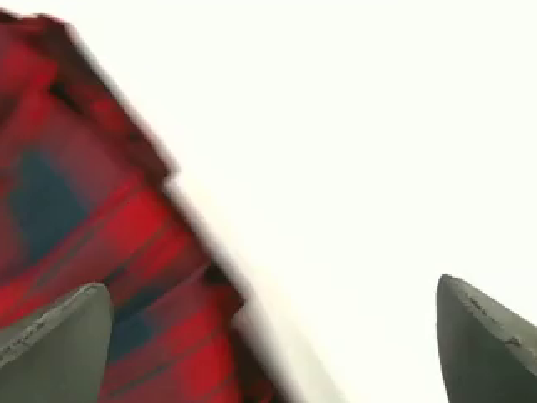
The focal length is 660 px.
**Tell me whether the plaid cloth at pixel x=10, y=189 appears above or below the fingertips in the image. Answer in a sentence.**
The plaid cloth at pixel x=10, y=189 appears above the fingertips in the image.

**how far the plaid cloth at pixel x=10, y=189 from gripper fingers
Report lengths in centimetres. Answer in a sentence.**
Measured from the fingertips, the plaid cloth at pixel x=10, y=189 is 19.6 centimetres away.

